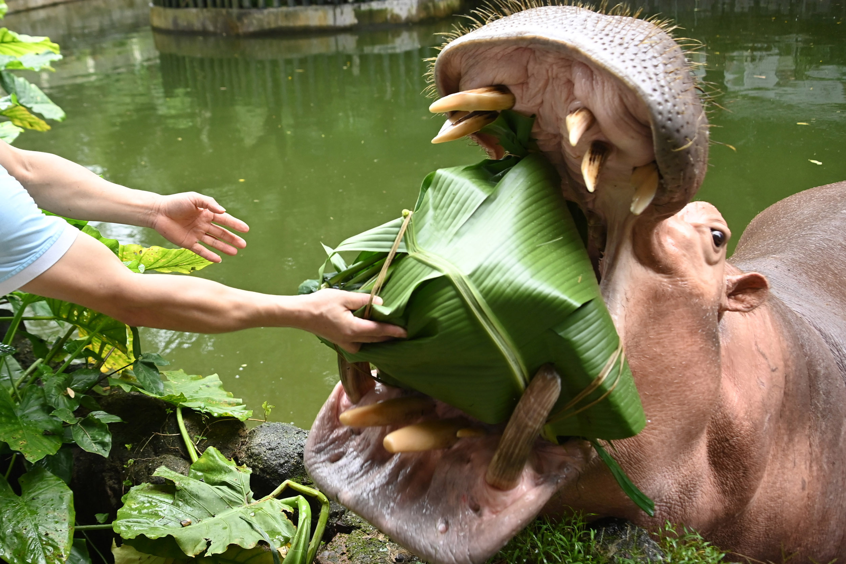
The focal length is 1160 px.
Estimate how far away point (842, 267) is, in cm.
217.7
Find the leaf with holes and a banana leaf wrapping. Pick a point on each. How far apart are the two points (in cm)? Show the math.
Leaf with holes: pixel (201, 511), depth ≈ 193.6 cm
Banana leaf wrapping: pixel (493, 301), depth ≈ 142.8 cm
Difference across the image ≈ 58.0 cm
Depth difference = 193.6 - 142.8 = 50.8 cm
Total distance = √(difference across the image² + depth difference²) = √(58.0² + 50.8²) = 77.1 cm
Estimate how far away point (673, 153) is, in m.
1.36
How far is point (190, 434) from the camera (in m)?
2.23
